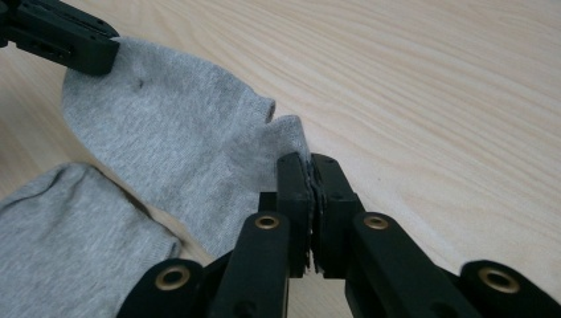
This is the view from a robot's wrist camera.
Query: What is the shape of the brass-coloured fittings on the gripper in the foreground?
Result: Round, ring-like
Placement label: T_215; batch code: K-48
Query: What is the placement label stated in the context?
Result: T_215
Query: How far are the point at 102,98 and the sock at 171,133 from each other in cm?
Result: I get 4.4 centimetres.
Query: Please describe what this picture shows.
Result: Two black grippers hold a piece of grey fabric above a pale wood-grain surface, with another piece of grey fabric lying at the lower left.
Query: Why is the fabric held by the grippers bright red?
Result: The fabric held by the grippers is grey, not bright red.
